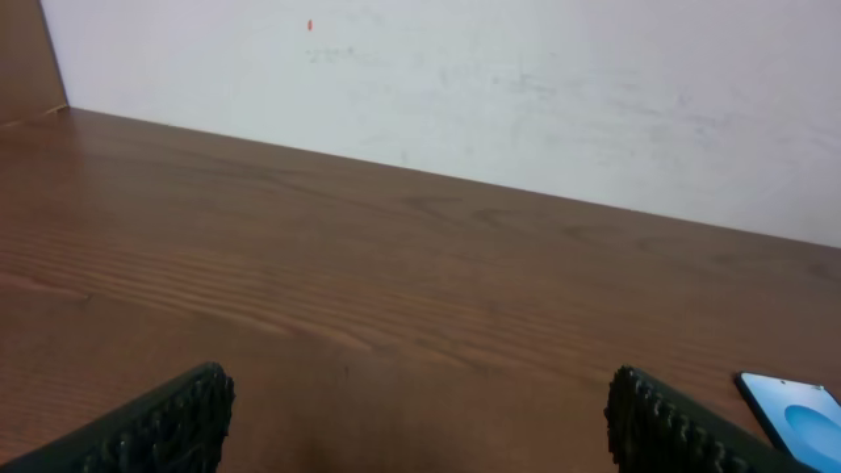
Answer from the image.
Q: How would the gripper need to translate, in its own coordinates, for its tips to touch the phone?
A: 0.284 meters to the right, 0.186 meters down and 0.162 meters forward
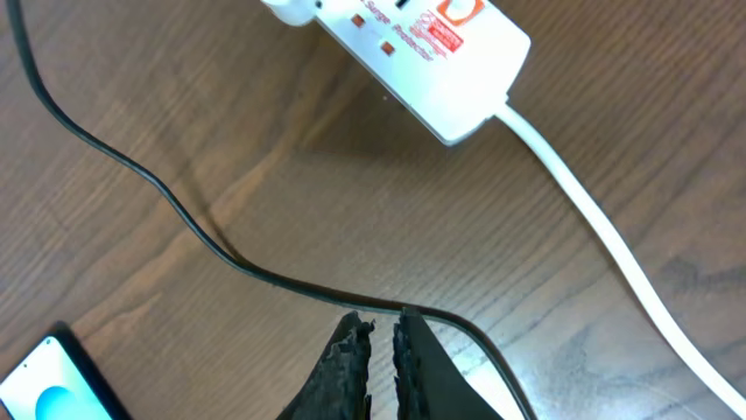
Q: How would the gripper need to translate, in its own coordinates, for its tips to touch the phone?
A: 0.217 meters to the left, 0.149 meters down and 0.110 meters forward
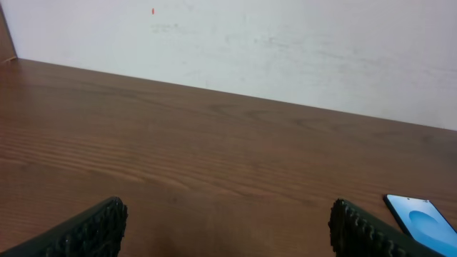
Q: How would the gripper need to translate, in its own coordinates, for its tips to touch the phone?
A: 0.267 meters to the right, 0.185 meters down and 0.157 meters forward
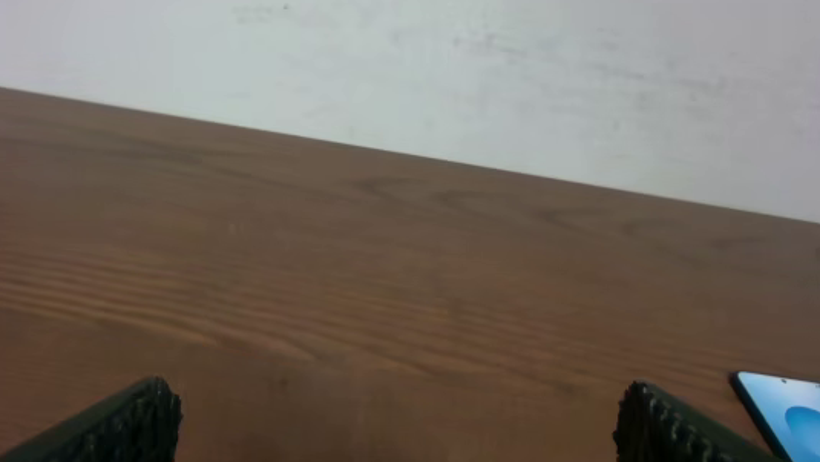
Q: How would the gripper need to translate, in its own coordinates, for its tips to touch the phone?
A: 0.267 meters to the right, 0.185 meters down and 0.157 meters forward
